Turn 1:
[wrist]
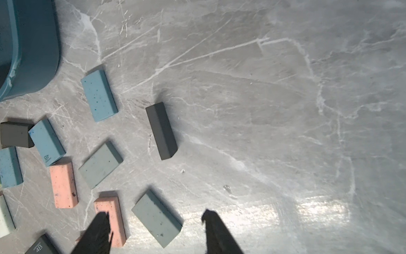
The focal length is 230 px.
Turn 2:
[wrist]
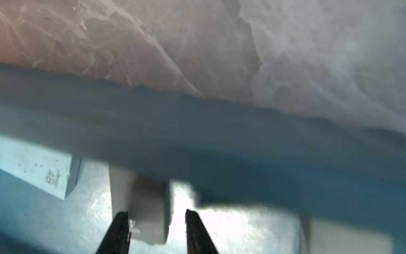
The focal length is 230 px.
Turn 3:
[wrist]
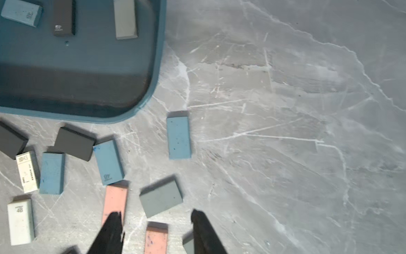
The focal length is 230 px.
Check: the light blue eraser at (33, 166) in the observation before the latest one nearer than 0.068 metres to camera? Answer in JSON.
{"value": false}

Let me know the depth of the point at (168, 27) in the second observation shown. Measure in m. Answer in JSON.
{"value_m": 0.087}

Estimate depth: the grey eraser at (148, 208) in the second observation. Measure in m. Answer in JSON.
{"value_m": 0.100}

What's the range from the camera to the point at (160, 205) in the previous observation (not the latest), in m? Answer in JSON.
{"value_m": 0.099}

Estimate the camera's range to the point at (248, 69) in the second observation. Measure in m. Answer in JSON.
{"value_m": 0.090}

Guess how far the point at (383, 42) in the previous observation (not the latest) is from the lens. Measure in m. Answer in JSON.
{"value_m": 0.085}

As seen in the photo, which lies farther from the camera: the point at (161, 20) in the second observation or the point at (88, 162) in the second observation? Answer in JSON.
{"value": "point at (88, 162) in the second observation"}

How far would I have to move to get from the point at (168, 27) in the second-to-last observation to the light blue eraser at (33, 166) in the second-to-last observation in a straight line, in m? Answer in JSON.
{"value_m": 0.086}

